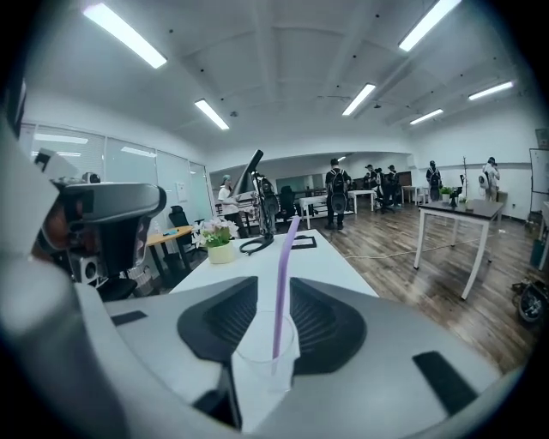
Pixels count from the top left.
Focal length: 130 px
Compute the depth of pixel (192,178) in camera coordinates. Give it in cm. Approximately 315.5 centimetres.
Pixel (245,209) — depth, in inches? About 129.7 inches from the camera.
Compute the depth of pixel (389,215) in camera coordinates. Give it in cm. Maybe 302.5 centimetres.
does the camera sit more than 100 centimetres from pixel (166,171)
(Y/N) Y
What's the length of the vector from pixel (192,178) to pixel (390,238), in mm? It comes to 4777 millimetres.
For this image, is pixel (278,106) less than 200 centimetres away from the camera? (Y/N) N
